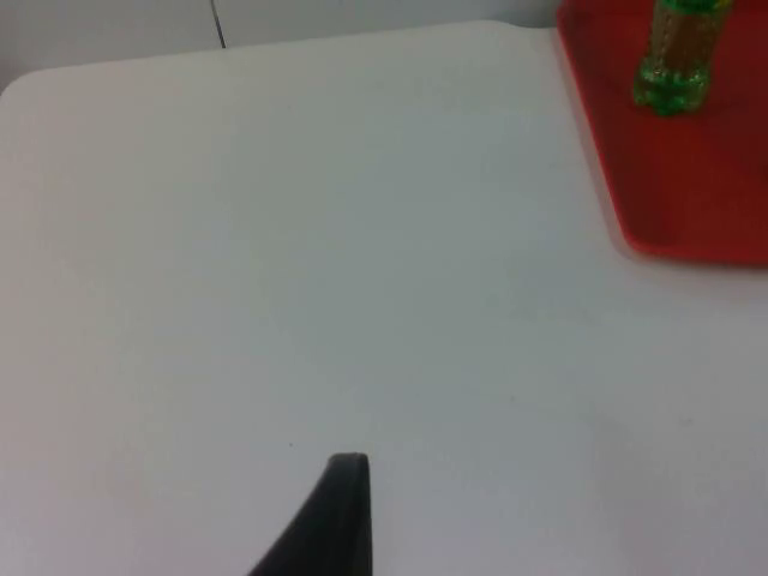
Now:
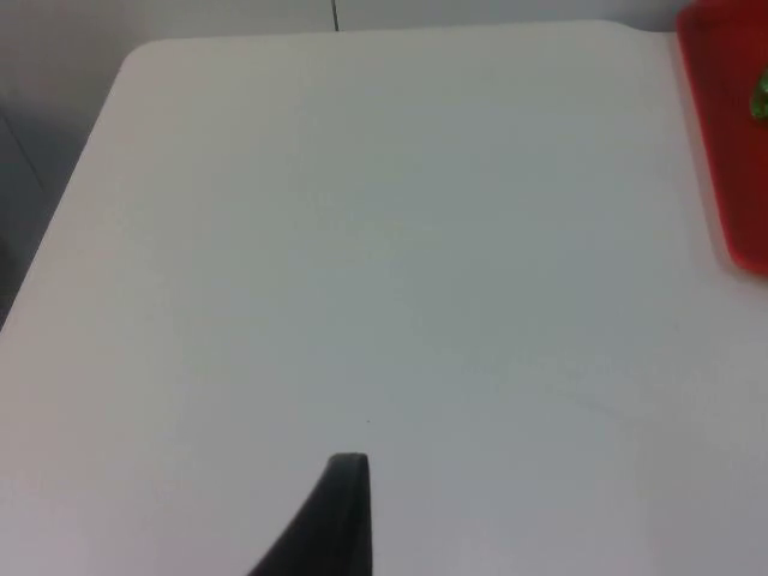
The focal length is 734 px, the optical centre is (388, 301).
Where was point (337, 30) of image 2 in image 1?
[224, 47]
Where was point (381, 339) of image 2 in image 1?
[297, 355]
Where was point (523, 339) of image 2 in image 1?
[438, 339]
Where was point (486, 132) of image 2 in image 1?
[384, 138]
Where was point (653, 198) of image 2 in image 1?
[549, 190]
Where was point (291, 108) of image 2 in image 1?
[184, 129]
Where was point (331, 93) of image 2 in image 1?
[225, 110]
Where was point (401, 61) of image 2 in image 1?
[293, 74]
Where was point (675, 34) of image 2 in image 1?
[555, 29]
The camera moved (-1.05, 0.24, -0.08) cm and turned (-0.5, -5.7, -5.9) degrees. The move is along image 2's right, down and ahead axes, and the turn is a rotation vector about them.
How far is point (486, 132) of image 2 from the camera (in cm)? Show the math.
Same point in image 1: (384, 138)
Lens distortion: small
With the camera's turn undone = (384, 138) rotated by (0.5, 5.7, 5.9) degrees = (474, 135)
Shift in x = 474 - 486 = -12 px
Pixels from centre = 474 - 388 = 86 px
Depth = (focal length * move right - pixels from centre * move ahead) / shift = (734 * (-1.05) - 86 * (-0.08)) / (-12) = (-770.7 - (-6.88)) / (-12) = -763.82 / (-12) = 63.7 cm
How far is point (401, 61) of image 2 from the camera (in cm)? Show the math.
Same point in image 1: (293, 74)
Lens distortion: small
With the camera's turn undone = (293, 74) rotated by (0.5, 5.7, 5.9) degrees = (390, 64)
Shift in x = 390 - 401 = -11 px
Pixels from centre = 390 - 388 = 2 px
Depth = (focal length * move right - pixels from centre * move ahead) / shift = (734 * (-1.05) - 2 * (-0.08)) / (-11) = (-770.7 - (-0.16)) / (-11) = -770.54 / (-11) = 70.0 cm
